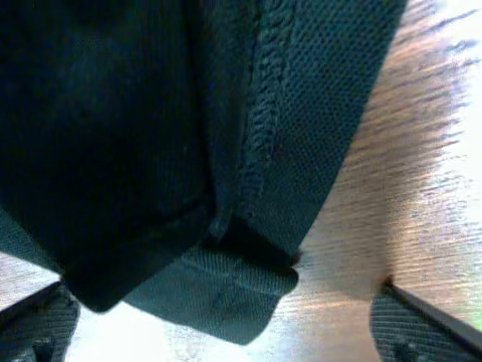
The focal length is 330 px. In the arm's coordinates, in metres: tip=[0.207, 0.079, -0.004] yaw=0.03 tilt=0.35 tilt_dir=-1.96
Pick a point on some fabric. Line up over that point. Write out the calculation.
Fabric: at (131, 127)
Going straight down, the gripper lands at: (223, 295)
Offset right in the image ≈ -0.020 m
Offset up in the image ≈ 0.053 m
Image right, in the arm's axes = (cos(yaw), sin(yaw)) = (cos(0.03), sin(0.03)) = (1.000, 0.030)
Image up, in the arm's axes = (-sin(yaw), cos(yaw)) = (-0.030, 1.000)
Move = offset right × image right + offset up × image up = -0.020 × (1.000, 0.030) + 0.053 × (-0.030, 1.000) = (-0.022, 0.052) m
Goal = tip + move = (0.207, 0.079) + (-0.022, 0.052) = (0.185, 0.131) m
Distance to move = √((-0.022)² + 0.052²) = 0.056 m
Lined up to begin with (within 0.02 m)? 0.056 ≥ 0.02, so no
